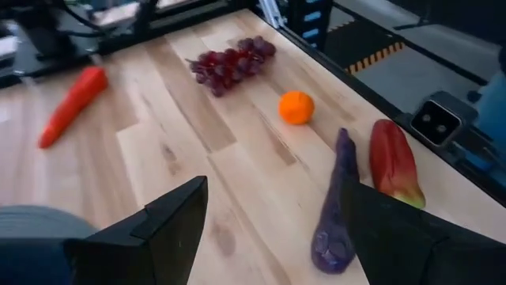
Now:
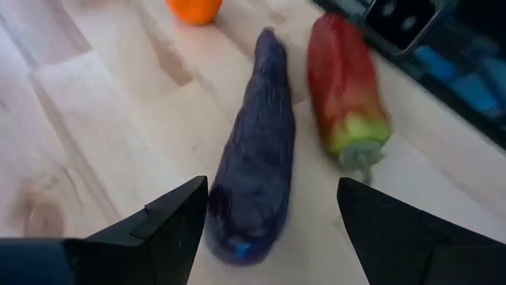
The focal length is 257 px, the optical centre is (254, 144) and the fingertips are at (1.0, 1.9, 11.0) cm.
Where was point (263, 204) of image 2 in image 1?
[345, 241]
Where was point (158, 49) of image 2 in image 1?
[273, 141]
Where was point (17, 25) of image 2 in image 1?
[198, 126]
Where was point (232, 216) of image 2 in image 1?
[331, 245]
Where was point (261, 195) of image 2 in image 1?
[345, 236]
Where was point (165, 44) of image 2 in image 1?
[277, 137]
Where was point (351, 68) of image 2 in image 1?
[398, 161]
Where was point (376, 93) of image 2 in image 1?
[416, 177]
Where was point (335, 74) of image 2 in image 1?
[387, 164]
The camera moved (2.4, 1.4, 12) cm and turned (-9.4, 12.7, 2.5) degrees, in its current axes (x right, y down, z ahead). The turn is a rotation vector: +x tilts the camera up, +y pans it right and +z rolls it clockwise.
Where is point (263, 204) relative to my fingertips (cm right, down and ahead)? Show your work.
Match in image 1: (345, 241)
Lens distortion: small
With the camera's turn undone = (345, 241) rotated by (9.4, -12.7, -2.5) degrees = (285, 189)
Disparity in x = 285 - 263 = 22 px
Pixels from centre = 285 - 254 = 31 px
Depth = (focal length * move right - pixels from centre * move ahead) / disparity = (257 * 2.4 - 31 * 12) / 22 = (616.8 - 372) / 22 = 244.8 / 22 = 11.1 cm
Right of the camera = (x - centre x) * depth / focal length = (263 - 254) * 11.1 / 257 = 0.4 cm
Down from the camera = (y - centre y) * depth / focal length = (204 - 144) * 11.1 / 257 = 2.6 cm
From the fingertips = (right, down, depth) - fingertips = (0.4, 2.6, 11.1) - (1.0, 1.9, 11.0) = (-0.6, 0.7, 0.1) cm
Between the fingers? yes
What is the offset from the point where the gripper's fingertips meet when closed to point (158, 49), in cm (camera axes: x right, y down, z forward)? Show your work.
Match in image 1: (273, 141)
Lens distortion: small
With the camera's turn undone = (273, 141) rotated by (9.4, -12.7, -2.5) degrees = (214, 98)
Disparity in x = 214 - 158 = 56 px
Pixels from centre = 214 - 254 = -40 px
Depth = (focal length * move right - pixels from centre * move ahead) / disparity = (257 * 2.4 - (-40) * 12) / 56 = (616.8 - (-480)) / 56 = 1096.8 / 56 = 19.6 cm
Right of the camera = (x - centre x) * depth / focal length = (158 - 254) * 19.6 / 257 = -7.3 cm
Down from the camera = (y - centre y) * depth / focal length = (49 - 144) * 19.6 / 257 = -7.2 cm
From the fingertips = (right, down, depth) - fingertips = (-7.3, -7.2, 19.6) - (1.0, 1.9, 11.0) = (-8.3, -9.1, 8.6) cm
Between the fingers? no
